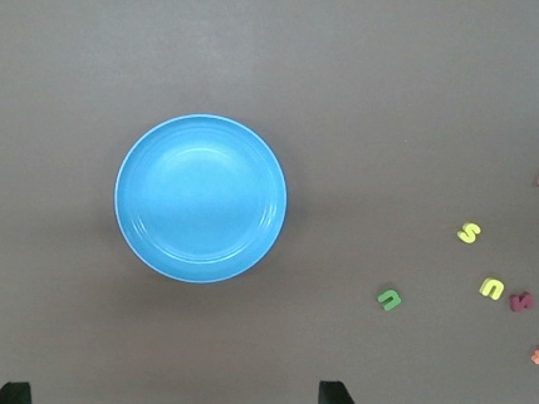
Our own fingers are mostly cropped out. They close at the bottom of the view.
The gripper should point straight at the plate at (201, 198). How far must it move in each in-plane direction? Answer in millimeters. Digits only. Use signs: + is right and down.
[3, -37]
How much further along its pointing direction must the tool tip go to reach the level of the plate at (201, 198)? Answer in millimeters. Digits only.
420
